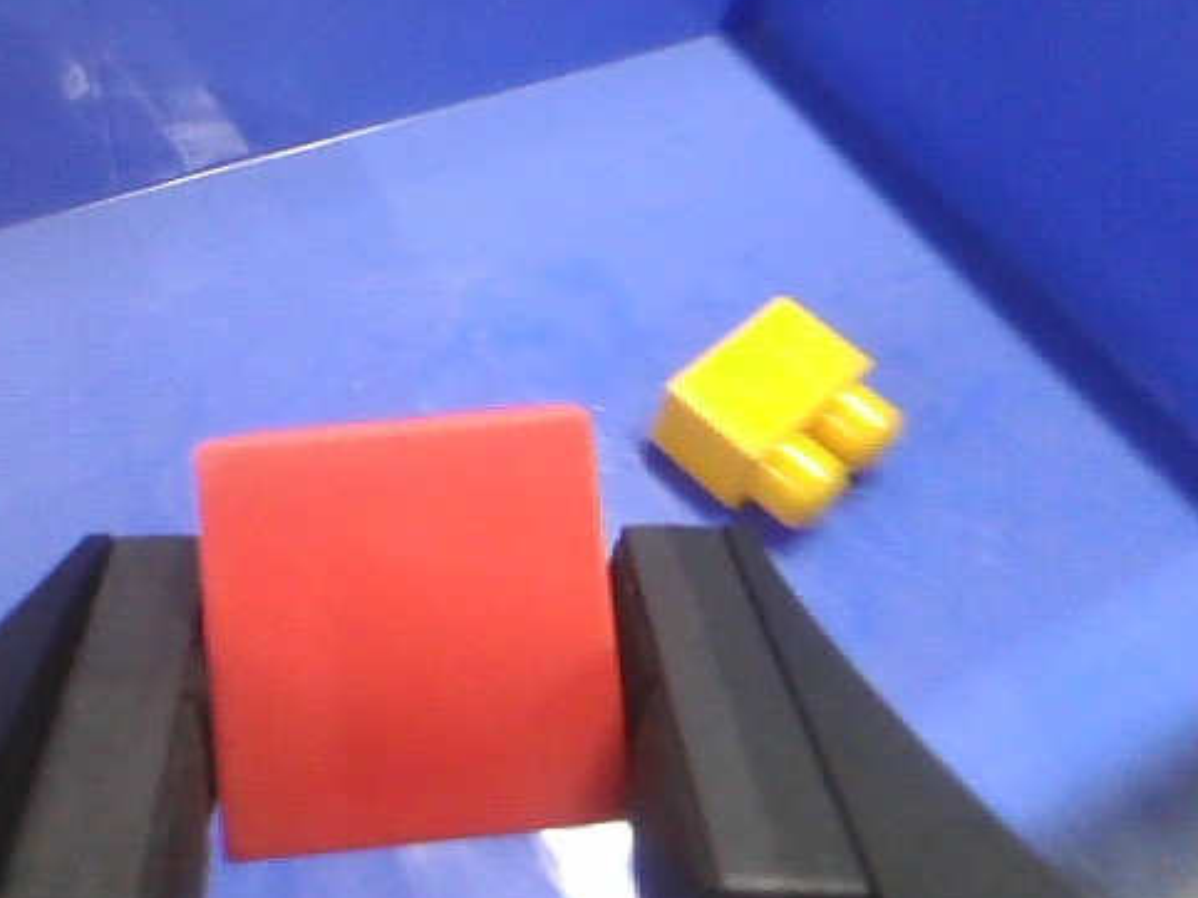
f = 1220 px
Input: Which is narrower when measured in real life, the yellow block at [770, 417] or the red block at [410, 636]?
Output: red block
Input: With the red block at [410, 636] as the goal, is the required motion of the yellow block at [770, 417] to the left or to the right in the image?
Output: left
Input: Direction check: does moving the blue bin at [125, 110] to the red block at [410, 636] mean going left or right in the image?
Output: right
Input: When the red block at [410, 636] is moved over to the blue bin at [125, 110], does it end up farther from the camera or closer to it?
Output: farther
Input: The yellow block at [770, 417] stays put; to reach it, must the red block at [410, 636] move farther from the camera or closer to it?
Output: farther
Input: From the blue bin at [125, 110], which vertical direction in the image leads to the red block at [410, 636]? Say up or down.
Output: down
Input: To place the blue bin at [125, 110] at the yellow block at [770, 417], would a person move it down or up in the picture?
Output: down
